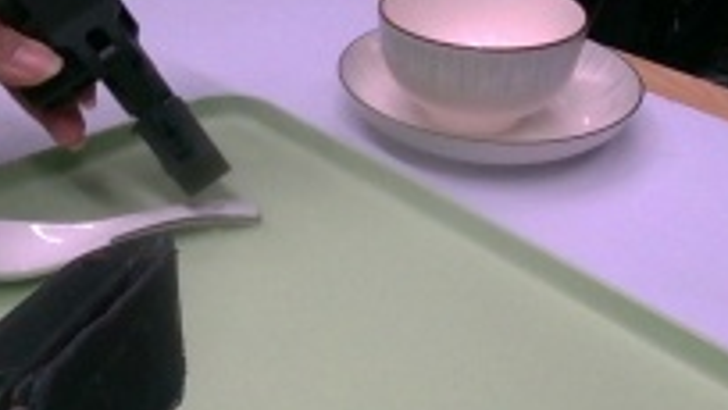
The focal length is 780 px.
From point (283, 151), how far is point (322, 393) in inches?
7.04

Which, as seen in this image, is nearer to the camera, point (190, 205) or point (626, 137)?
point (190, 205)

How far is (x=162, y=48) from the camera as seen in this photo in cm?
54.5

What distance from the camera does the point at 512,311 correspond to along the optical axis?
0.320 meters

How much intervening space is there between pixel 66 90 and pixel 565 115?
26.2 cm

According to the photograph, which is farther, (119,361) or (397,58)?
(397,58)

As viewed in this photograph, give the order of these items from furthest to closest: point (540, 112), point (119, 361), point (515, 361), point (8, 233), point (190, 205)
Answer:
point (540, 112) > point (190, 205) > point (8, 233) > point (515, 361) > point (119, 361)

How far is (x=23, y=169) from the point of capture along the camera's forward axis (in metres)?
0.394

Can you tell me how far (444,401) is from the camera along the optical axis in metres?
0.279

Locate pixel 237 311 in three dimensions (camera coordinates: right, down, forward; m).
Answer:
(-0.051, 0.044, 0.319)

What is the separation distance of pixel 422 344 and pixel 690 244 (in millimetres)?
152

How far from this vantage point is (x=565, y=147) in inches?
15.75

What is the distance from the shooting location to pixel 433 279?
0.336 meters

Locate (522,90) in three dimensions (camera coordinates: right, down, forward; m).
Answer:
(0.082, -0.058, 0.396)

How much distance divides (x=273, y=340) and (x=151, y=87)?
0.382 ft

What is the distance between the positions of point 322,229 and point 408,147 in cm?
9.4

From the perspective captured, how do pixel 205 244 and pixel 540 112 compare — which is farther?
pixel 540 112

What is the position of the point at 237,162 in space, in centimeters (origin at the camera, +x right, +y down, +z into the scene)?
(-6.6, -2.2, 41.8)

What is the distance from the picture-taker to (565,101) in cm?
45.1

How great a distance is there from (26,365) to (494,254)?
298 millimetres

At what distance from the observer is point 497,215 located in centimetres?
38.3

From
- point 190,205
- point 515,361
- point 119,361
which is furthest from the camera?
point 190,205

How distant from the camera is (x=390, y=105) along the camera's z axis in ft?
1.465
